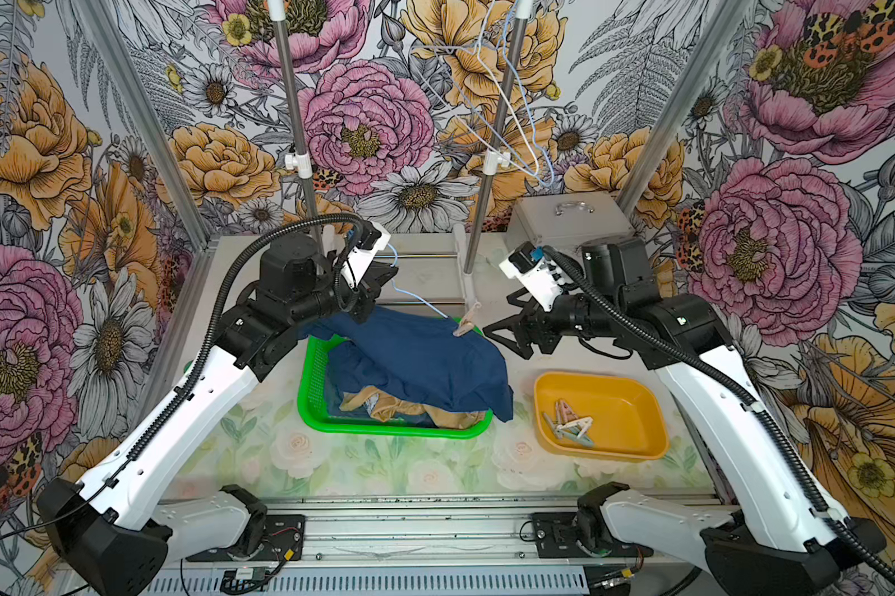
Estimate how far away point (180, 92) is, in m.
0.942
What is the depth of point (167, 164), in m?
1.049
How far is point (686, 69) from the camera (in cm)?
91.1
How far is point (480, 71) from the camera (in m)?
0.917
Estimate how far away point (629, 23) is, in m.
0.849
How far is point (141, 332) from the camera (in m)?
0.975
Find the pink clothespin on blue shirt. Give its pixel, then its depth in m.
(566, 413), 0.887 m
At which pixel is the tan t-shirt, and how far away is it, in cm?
(381, 408), 80.4 cm
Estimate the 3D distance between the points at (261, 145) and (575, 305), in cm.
82.7
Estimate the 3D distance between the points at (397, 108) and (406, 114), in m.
0.026
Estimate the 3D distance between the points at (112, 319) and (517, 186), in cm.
101.1
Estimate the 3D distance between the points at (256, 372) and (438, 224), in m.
0.863
